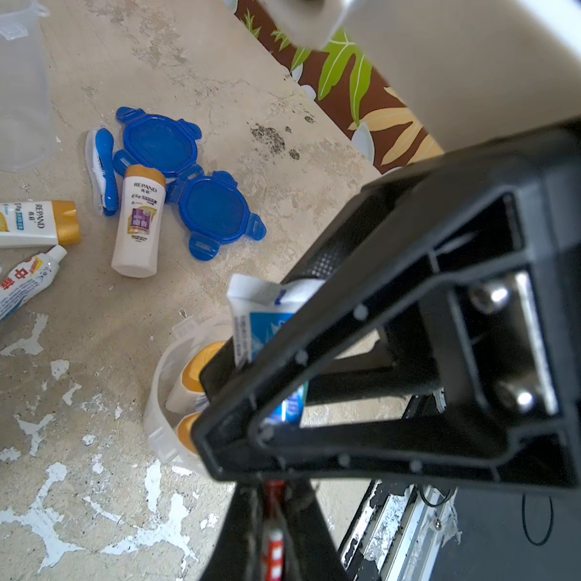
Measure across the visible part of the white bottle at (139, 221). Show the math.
Physical size: about 3.7 cm
Opposite edges: (119, 219), (159, 223)
Size in pixels = sqrt((159 - 119)^2 + (223 - 219)^2) = 40 px
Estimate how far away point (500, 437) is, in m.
0.066
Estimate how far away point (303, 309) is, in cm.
7.4
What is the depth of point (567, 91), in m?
0.064
